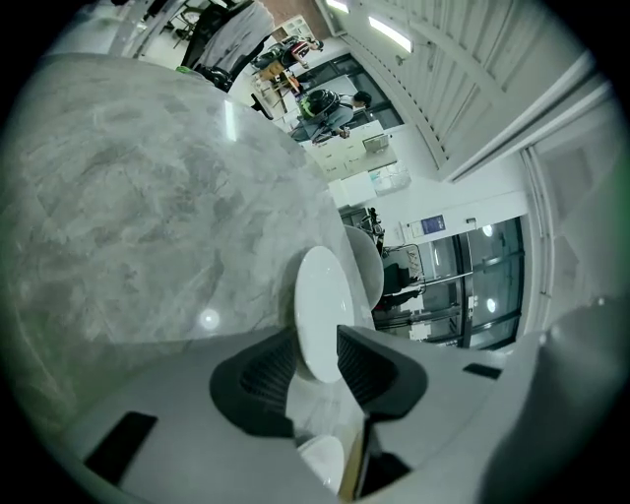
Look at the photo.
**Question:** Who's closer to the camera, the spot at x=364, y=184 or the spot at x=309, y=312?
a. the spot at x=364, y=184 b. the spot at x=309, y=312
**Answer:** b.

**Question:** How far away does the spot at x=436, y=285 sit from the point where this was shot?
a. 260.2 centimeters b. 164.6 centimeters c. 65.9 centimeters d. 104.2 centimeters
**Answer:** a.

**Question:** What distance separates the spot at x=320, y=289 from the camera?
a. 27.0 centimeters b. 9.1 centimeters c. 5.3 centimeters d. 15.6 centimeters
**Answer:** d.

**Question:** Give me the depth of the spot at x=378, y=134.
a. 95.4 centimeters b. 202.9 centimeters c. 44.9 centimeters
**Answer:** b.

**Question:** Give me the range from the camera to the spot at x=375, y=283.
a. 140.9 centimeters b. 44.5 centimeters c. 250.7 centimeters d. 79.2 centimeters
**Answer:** b.

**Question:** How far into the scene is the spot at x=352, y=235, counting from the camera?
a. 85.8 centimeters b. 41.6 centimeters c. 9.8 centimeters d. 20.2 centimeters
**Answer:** b.

